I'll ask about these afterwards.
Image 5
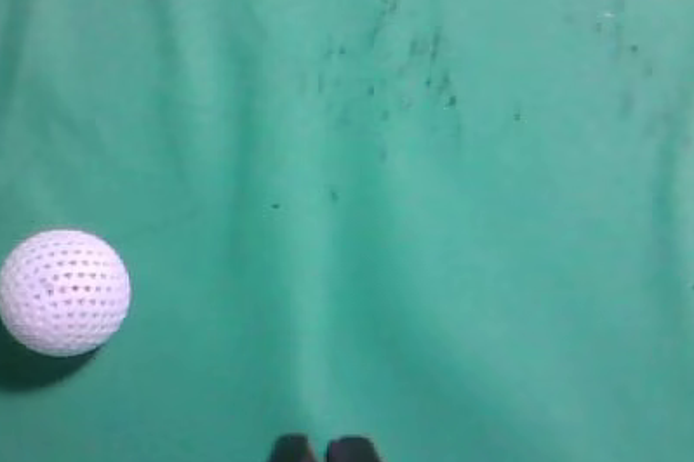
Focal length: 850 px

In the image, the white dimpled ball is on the left.
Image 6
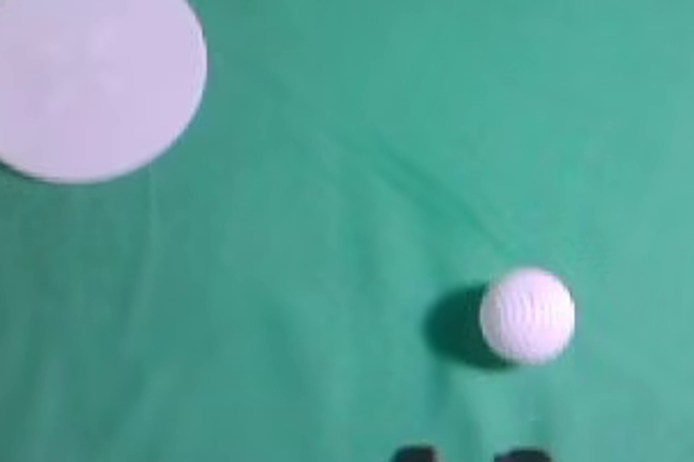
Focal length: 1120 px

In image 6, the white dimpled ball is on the right.
